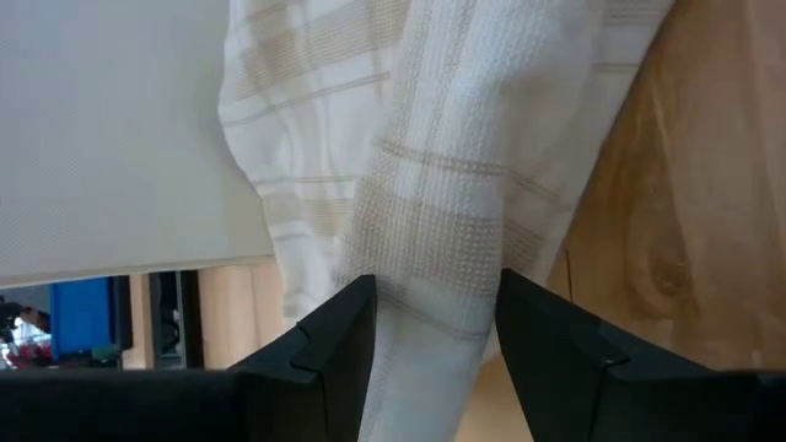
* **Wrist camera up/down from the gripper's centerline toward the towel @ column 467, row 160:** up
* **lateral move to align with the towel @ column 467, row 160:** right by 6 mm
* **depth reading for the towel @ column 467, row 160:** 90 mm
